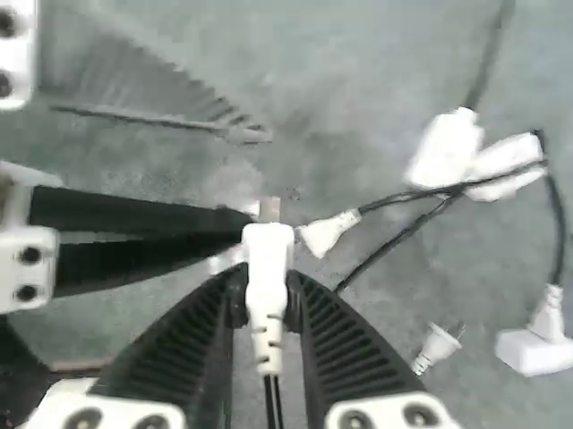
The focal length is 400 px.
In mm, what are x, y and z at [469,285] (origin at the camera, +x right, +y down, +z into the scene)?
(128, 52, 297)

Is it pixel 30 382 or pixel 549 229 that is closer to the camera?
pixel 30 382

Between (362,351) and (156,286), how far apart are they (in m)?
0.193

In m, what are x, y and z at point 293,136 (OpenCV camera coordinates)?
(-0.001, -0.050, 0.257)

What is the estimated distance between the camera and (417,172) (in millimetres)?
257

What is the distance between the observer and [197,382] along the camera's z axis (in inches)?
3.18

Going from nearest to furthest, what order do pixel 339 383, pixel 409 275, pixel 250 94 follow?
pixel 339 383
pixel 250 94
pixel 409 275

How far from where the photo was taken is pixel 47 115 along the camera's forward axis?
0.760ft

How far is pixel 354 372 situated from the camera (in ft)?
0.291

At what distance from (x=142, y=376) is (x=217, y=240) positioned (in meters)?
0.055

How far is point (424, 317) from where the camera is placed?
0.293 meters

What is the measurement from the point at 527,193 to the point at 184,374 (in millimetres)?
290

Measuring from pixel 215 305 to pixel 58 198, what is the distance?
4.6 centimetres

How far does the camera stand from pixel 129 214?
0.350 ft

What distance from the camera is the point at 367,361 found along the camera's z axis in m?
0.091

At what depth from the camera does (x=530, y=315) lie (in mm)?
310

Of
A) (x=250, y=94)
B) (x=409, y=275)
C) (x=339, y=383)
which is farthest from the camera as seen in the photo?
(x=409, y=275)

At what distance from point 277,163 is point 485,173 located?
0.133 metres

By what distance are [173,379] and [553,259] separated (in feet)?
1.038

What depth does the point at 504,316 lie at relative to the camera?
306mm

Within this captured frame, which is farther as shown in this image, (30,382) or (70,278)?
(30,382)

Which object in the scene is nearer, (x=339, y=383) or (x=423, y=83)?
(x=339, y=383)

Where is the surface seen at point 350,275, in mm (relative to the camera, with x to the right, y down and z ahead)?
(38, 42, 277)
